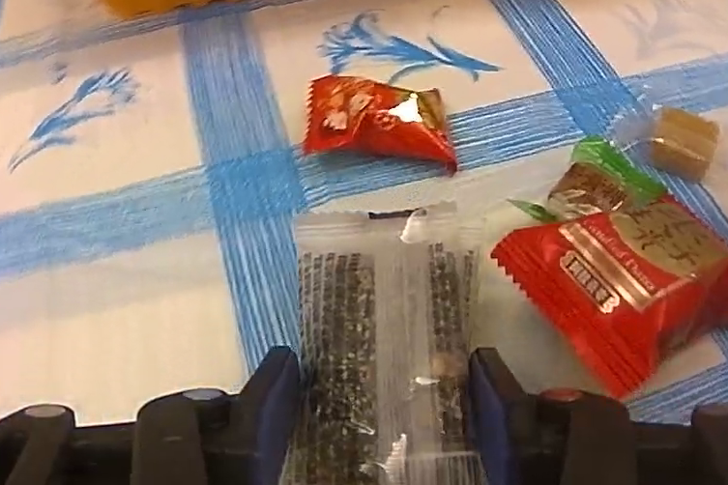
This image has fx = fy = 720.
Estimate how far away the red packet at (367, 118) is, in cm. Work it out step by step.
True size ≈ 4.3 cm
Opposite edges: (309, 112), (447, 128)
Size in pixels = sqrt((447 - 309)^2 + (128 - 112)^2) = 139 px
Distance from the camera = focal length * true size / size in pixels = 720 * 4.3 / 139 = 22.3 cm
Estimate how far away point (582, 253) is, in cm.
16.3
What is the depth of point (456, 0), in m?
0.28
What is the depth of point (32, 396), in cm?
17.0
